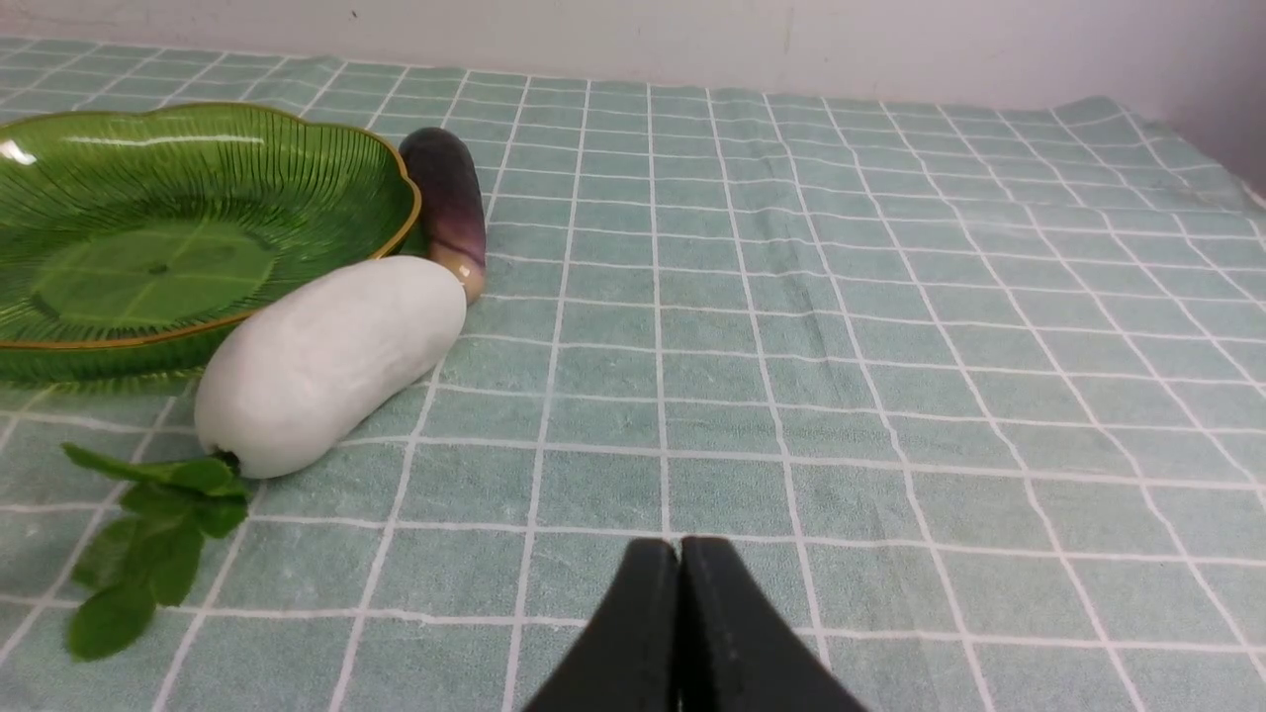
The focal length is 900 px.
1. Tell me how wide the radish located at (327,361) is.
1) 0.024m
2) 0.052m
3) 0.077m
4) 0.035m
2)
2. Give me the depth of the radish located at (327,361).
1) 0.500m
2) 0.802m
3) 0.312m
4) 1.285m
3)
